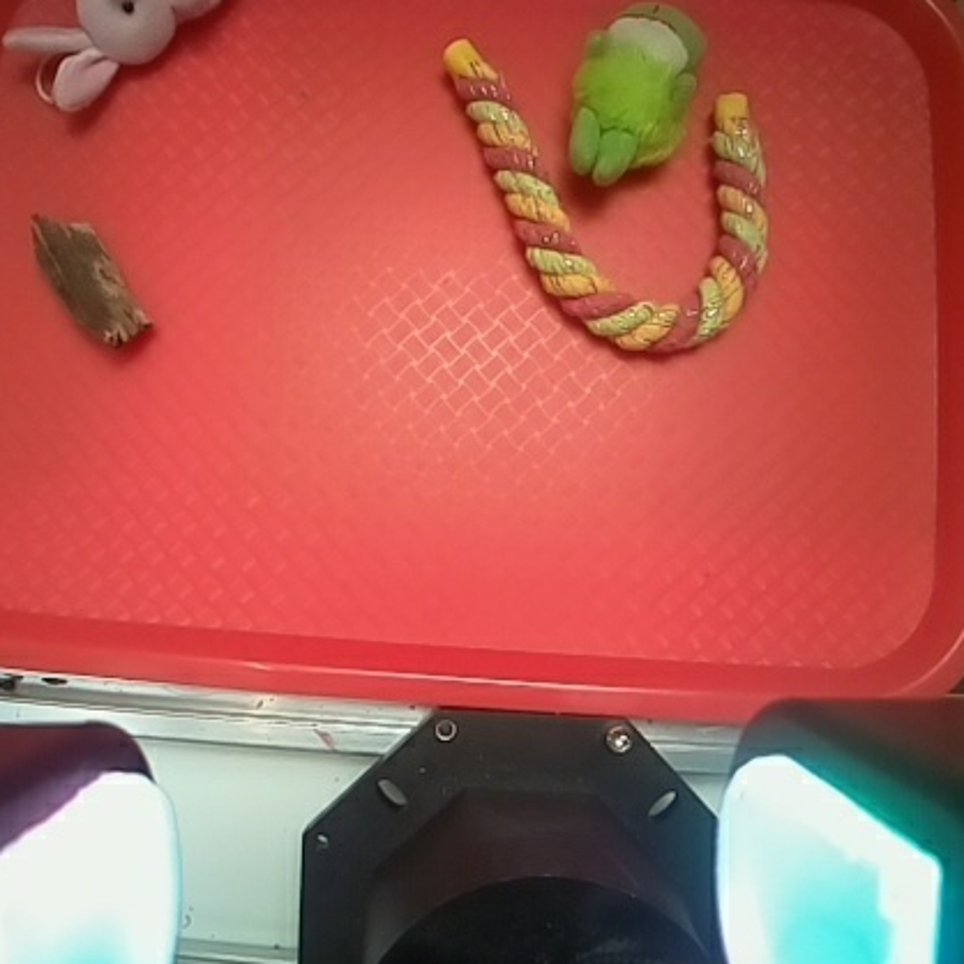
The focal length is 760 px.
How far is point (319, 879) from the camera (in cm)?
24.8
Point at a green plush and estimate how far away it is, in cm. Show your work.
Location: (633, 91)
Endpoints: (576, 78), (689, 111)
Apparent span = √((689 - 576)² + (111 - 78)²) = 118 px
True span ≈ 4.2 cm
Depth = focal length × true span / apparent span = 760 × 4.2 / 118 = 27.1 cm
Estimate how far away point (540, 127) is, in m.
0.287
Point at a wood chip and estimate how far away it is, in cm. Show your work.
Location: (91, 280)
Endpoints: (55, 296), (114, 259)
Apparent span = √((114 - 55)² + (296 - 259)²) = 70 px
True span ≈ 2.5 cm
Depth = focal length × true span / apparent span = 760 × 2.5 / 70 = 27.1 cm
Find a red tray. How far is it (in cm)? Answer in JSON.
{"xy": [404, 513], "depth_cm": 27.8}
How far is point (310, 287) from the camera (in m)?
0.285
